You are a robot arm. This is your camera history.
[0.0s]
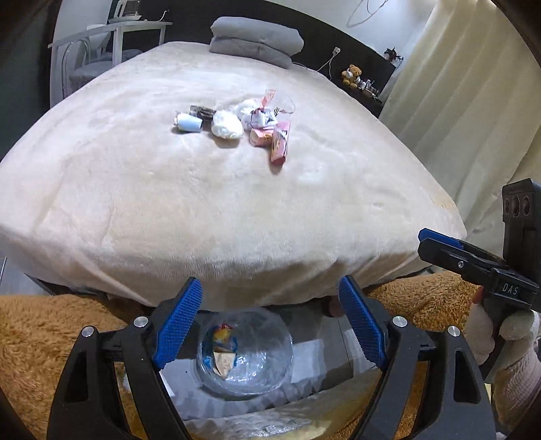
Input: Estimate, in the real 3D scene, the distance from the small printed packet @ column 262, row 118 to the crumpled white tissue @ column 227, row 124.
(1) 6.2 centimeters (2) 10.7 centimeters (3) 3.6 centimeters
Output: (1) 6.2 centimeters
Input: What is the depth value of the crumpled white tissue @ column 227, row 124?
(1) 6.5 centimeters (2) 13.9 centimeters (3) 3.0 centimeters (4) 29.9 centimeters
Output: (4) 29.9 centimeters
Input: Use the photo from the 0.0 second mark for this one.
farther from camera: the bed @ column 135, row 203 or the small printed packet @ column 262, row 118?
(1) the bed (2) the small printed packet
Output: (2) the small printed packet
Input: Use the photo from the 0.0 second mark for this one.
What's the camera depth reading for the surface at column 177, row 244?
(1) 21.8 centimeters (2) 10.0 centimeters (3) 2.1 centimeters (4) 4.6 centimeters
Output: (1) 21.8 centimeters
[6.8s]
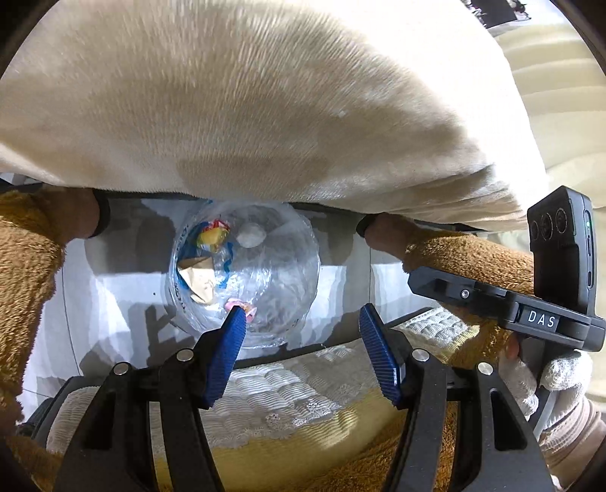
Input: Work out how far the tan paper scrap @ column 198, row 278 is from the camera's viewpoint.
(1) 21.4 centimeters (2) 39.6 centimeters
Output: (2) 39.6 centimeters
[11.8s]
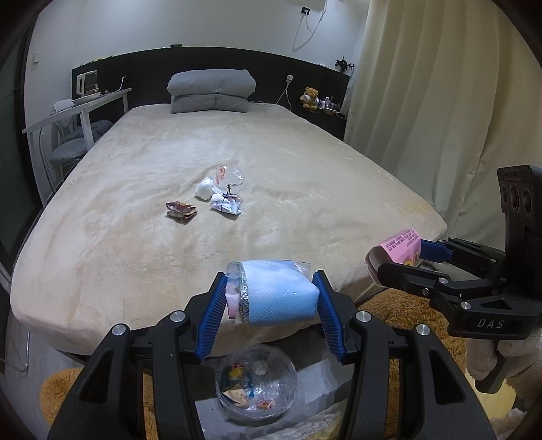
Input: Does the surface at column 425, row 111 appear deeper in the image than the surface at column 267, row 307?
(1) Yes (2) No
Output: (1) Yes
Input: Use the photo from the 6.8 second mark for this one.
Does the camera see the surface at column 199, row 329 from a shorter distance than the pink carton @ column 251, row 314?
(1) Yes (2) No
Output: (1) Yes
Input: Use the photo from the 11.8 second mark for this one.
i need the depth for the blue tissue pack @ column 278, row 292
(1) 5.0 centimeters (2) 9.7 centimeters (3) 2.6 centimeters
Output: (2) 9.7 centimeters
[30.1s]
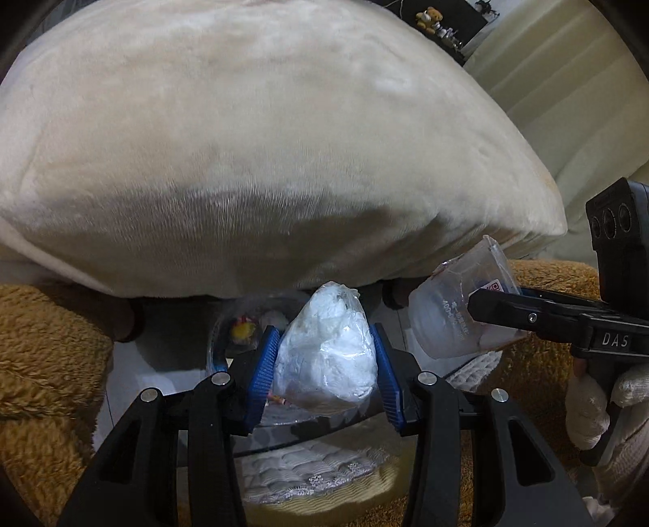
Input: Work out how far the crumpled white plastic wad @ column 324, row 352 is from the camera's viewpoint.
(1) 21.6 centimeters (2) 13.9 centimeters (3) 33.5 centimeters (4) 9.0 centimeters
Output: (4) 9.0 centimeters
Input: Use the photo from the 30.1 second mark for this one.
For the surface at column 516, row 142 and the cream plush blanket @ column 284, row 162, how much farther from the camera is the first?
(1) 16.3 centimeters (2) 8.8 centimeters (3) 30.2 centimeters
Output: (3) 30.2 centimeters
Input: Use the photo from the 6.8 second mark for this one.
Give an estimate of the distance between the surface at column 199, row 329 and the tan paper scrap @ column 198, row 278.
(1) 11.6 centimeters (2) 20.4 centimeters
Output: (1) 11.6 centimeters
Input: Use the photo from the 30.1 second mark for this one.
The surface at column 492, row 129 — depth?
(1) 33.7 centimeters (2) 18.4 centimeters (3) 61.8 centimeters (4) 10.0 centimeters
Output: (1) 33.7 centimeters
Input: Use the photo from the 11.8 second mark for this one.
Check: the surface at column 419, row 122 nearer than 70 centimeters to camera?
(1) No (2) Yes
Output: (1) No
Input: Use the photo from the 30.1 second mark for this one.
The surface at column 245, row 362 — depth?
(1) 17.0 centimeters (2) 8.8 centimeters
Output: (2) 8.8 centimeters
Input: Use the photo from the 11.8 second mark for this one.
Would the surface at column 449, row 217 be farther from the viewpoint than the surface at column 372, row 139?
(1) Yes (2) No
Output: (2) No
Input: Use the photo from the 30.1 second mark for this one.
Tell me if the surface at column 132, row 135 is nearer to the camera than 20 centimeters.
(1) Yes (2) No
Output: (1) Yes
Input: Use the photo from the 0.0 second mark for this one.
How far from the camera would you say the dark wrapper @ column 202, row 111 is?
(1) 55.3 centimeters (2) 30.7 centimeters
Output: (2) 30.7 centimeters
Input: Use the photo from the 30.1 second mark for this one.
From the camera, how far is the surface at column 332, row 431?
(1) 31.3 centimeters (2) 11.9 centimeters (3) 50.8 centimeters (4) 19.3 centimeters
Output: (3) 50.8 centimeters
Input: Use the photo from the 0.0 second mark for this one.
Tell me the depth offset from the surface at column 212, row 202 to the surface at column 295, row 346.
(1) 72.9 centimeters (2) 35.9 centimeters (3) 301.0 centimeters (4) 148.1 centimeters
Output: (2) 35.9 centimeters
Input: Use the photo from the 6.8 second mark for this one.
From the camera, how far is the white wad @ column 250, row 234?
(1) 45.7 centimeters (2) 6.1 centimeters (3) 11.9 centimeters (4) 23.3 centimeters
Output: (1) 45.7 centimeters
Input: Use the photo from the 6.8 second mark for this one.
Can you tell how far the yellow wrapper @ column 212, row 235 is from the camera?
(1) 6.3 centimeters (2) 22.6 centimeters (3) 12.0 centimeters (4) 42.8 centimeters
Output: (4) 42.8 centimeters
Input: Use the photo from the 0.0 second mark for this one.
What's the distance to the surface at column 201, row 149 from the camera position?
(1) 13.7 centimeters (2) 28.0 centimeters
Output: (2) 28.0 centimeters
